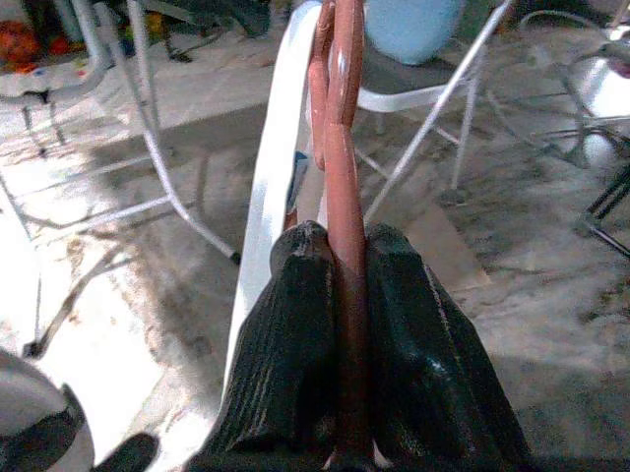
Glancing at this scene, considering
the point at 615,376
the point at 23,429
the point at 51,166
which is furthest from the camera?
the point at 51,166

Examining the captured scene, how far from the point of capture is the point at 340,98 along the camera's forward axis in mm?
100

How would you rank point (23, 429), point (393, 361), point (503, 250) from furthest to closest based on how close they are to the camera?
point (503, 250) → point (23, 429) → point (393, 361)

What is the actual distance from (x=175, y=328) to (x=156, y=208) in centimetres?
41.4

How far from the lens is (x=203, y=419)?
759 millimetres

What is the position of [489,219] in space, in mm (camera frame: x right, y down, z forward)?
(503, -36, 1157)

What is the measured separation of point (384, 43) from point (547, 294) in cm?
74.3

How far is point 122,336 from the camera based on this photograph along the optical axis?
0.87 m

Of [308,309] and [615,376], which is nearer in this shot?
[308,309]

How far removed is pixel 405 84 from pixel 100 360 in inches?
35.55

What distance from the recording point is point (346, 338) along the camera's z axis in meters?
0.07

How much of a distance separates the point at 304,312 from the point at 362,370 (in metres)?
0.02

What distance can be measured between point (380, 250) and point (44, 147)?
5.348ft

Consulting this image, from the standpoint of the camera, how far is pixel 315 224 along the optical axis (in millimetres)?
91

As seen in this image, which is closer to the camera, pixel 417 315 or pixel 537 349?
pixel 417 315

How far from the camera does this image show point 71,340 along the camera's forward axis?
2.818ft

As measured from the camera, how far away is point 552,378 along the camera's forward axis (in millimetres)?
832

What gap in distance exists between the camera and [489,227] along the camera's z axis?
113.3 cm

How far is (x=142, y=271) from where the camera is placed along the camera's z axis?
3.242 ft

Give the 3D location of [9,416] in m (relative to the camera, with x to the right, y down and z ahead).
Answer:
(-0.283, 0.169, 0.365)

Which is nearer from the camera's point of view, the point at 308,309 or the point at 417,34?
the point at 308,309

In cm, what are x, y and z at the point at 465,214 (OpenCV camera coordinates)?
(43.6, -5.0, 117.1)

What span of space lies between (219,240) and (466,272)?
2.086 feet
